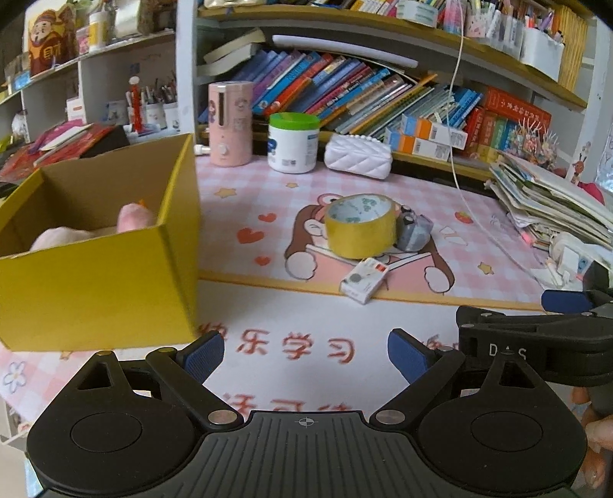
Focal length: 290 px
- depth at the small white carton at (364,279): 11.3 in
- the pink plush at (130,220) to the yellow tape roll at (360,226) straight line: 9.8 in
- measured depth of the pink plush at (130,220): 10.3 in
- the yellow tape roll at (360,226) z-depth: 11.7 in
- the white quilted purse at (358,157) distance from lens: 19.3 in
